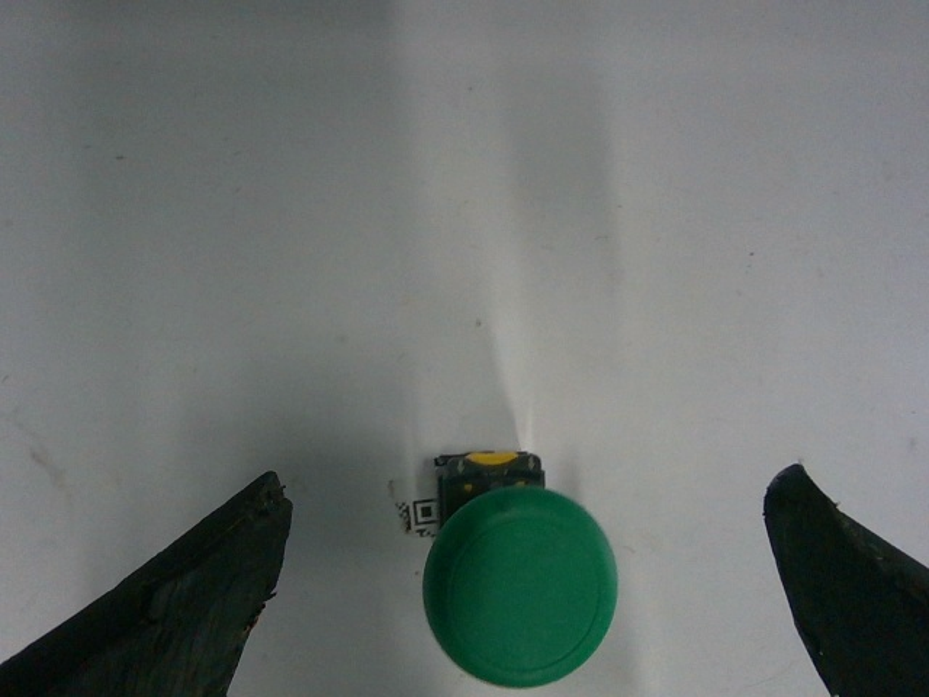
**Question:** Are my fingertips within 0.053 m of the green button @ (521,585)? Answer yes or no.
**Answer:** yes

